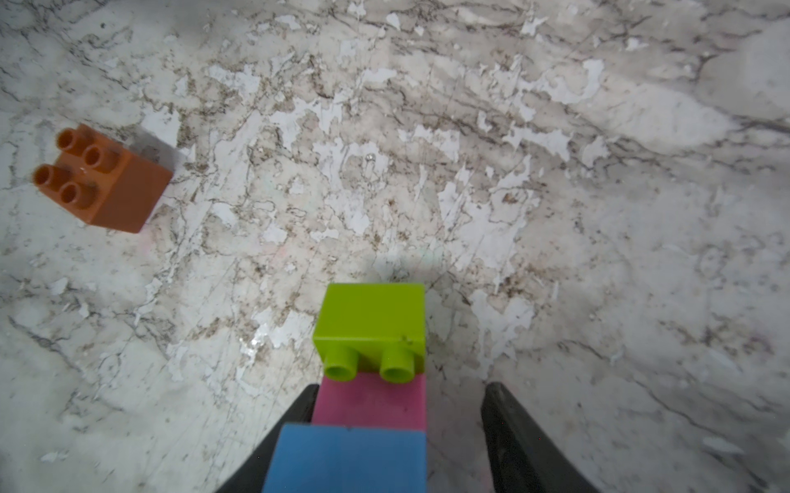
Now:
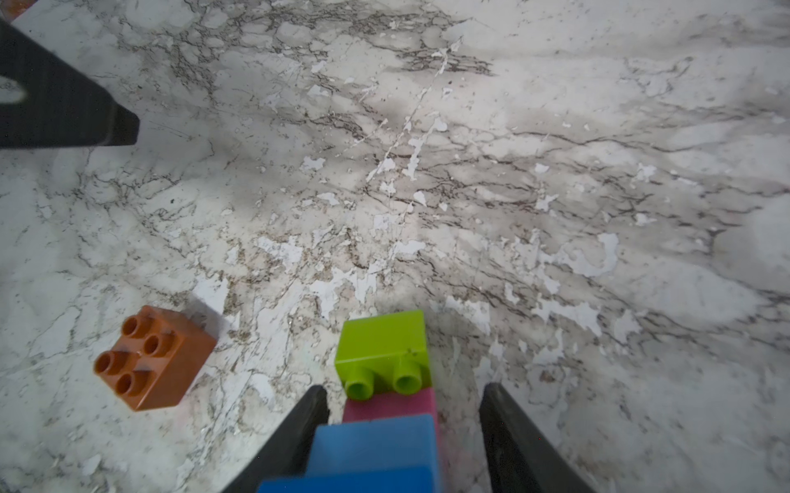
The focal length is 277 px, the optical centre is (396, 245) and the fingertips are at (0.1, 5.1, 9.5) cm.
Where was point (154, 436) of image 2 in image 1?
[119, 260]
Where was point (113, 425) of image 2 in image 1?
[74, 253]
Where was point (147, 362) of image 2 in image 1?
[93, 177]
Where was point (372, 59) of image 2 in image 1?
out of view
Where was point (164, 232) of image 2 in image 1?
[98, 62]
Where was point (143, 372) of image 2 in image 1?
[90, 187]
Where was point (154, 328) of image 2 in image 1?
[95, 143]
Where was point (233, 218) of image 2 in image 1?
[179, 45]
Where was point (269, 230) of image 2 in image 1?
[221, 59]
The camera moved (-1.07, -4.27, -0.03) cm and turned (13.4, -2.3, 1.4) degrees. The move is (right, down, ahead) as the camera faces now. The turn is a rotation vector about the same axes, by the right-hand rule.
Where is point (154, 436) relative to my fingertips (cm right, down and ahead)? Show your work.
Match in image 1: (119, 260)
Lens distortion: small, but non-square pixels can throw off triangulation
Depth by eye ≈ 12.8 cm
Right of the camera ≈ -11.3 cm
Down from the camera ≈ 8.3 cm
Offset = (right, down, depth) - fingertips = (-11.3, 8.3, 12.8) - (0.1, 5.1, 9.5) = (-11.4, 3.2, 3.3) cm
Between the fingers? no
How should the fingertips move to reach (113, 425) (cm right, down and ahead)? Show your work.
Match in image 1: (74, 253)
Lens distortion: small, but non-square pixels can throw off triangulation
Depth by eye ≈ 13.3 cm
Right of the camera ≈ -13.7 cm
Down from the camera ≈ 8.1 cm
Offset = (right, down, depth) - fingertips = (-13.7, 8.1, 13.3) - (0.1, 5.1, 9.5) = (-13.8, 3.0, 3.8) cm
Between the fingers? no
